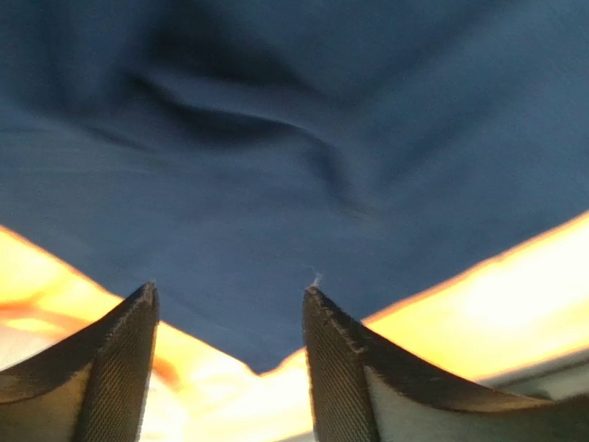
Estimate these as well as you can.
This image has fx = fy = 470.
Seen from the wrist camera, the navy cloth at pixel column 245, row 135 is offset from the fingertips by 0.2 in to the right.
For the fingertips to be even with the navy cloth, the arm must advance 2.8 in.
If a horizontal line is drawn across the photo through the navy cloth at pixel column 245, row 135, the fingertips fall below it.
